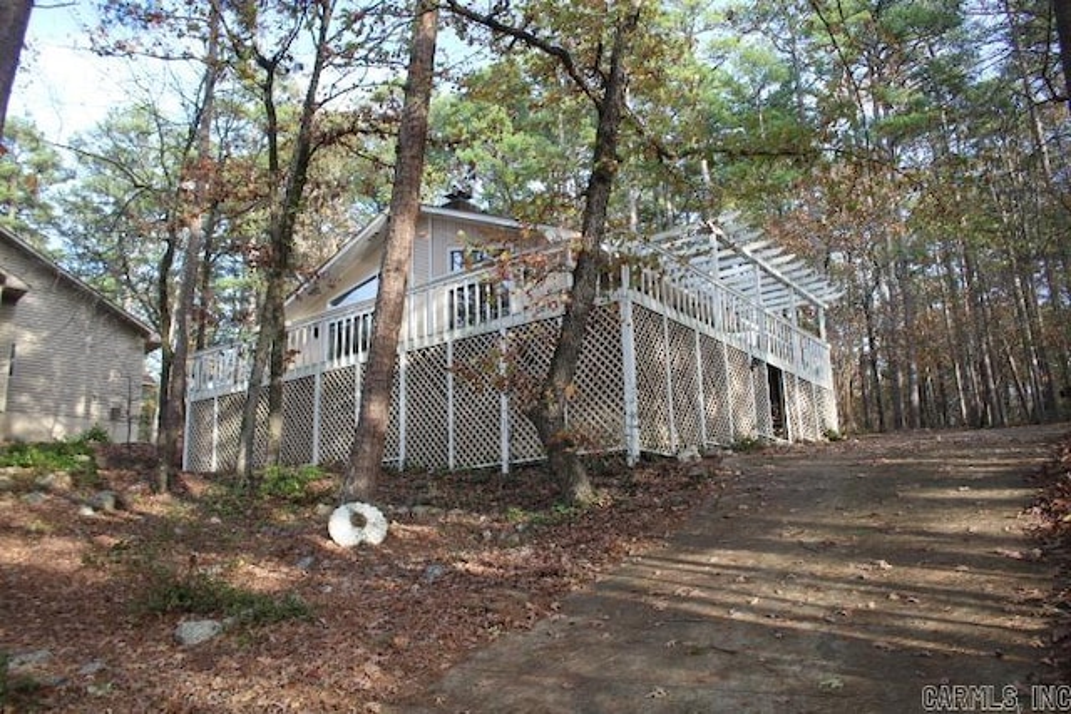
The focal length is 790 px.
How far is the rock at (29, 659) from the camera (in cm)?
506.6
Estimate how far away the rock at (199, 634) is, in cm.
567.2
